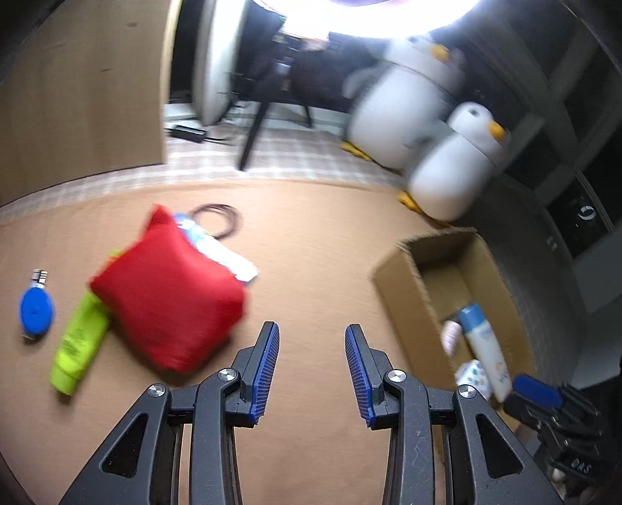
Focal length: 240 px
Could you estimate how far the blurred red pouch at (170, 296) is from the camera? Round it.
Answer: 15 cm
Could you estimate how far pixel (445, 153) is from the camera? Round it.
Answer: 28 cm
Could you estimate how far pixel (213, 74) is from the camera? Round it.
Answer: 27 cm
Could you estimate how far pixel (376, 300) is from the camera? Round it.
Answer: 25 cm
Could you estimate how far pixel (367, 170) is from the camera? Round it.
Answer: 39 cm
